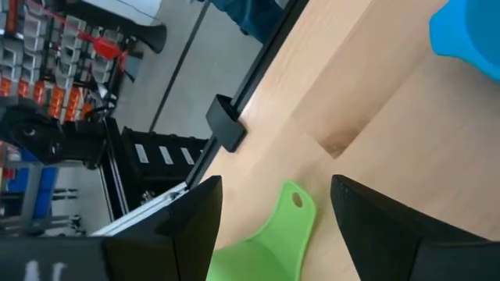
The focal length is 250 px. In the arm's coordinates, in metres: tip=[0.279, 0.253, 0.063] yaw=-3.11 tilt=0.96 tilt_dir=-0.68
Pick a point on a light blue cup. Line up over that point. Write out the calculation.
Light blue cup: pixel (466, 20)
Where the gripper would land: (346, 188)
Error right in the image ≈ 0.069 m
Error up in the image ≈ 0.058 m
Image right, in the arm's axes = (cos(yaw), sin(yaw)) = (cos(-3.11), sin(-3.11)) = (-1.000, -0.032)
Image up, in the arm's axes = (-sin(yaw), cos(yaw)) = (0.032, -1.000)
Move = error right × image right + error up × image up = 0.069 × (-1.000, -0.032) + 0.058 × (0.032, -1.000) = (-0.067, -0.060) m
Goal = tip + move = (0.279, 0.253) + (-0.067, -0.060) = (0.212, 0.193) m
Distance to move = √((-0.067)² + (-0.060)²) = 0.090 m
Lined up already (within 0.02 m)? 0.090 ≥ 0.02, so no
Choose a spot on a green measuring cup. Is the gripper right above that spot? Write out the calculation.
Green measuring cup: pixel (262, 258)
Where the gripper would land: (346, 188)
Error right in the image ≈ -0.058 m
Error up in the image ≈ -0.048 m
Image right, in the arm's axes = (cos(yaw), sin(yaw)) = (cos(-3.11), sin(-3.11)) = (-1.000, -0.032)
Image up, in the arm's axes = (-sin(yaw), cos(yaw)) = (0.032, -1.000)
Move = error right × image right + error up × image up = -0.058 × (-1.000, -0.032) + (-0.048) × (0.032, -1.000) = (0.056, 0.050) m
Goal = tip + move = (0.279, 0.253) + (0.056, 0.050) = (0.335, 0.303) m
Distance to move = √(0.056² + 0.050²) = 0.075 m
Lined up (within 0.02 m)? 0.075 ≥ 0.02, so no
